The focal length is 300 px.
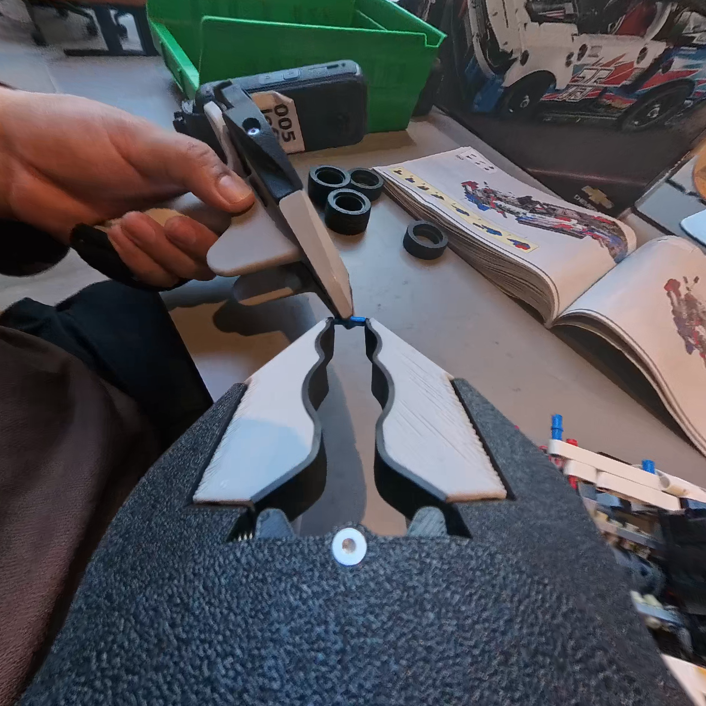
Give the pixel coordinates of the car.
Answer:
(634, 500)

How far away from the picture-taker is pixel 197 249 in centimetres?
16.9

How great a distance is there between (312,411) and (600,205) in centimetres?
48.4

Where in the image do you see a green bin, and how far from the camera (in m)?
(303, 44), 0.295 m

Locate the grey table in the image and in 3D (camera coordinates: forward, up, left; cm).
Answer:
[440,324], at (25.4, 2.4, -7.2)

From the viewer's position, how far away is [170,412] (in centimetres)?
24.1

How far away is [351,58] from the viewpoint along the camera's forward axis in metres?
0.326

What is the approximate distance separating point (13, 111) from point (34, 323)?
0.708 feet

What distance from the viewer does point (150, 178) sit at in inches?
6.15

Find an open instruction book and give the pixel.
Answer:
(518, 235)

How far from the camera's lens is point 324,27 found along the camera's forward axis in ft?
0.957

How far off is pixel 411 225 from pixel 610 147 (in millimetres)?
275

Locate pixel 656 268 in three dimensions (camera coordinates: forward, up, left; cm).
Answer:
(28.1, 7.8, -28.0)

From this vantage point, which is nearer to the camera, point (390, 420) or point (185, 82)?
point (390, 420)

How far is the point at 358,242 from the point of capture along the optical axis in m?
0.293

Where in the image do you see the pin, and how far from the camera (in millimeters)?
(353,320), 150 millimeters

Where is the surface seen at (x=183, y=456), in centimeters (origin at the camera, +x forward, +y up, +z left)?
(7.1, -2.4, 4.0)

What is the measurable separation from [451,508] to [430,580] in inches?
0.68

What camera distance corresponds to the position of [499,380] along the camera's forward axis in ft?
0.764

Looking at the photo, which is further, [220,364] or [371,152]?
[371,152]

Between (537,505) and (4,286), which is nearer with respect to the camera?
(537,505)

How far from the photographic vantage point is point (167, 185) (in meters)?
0.159
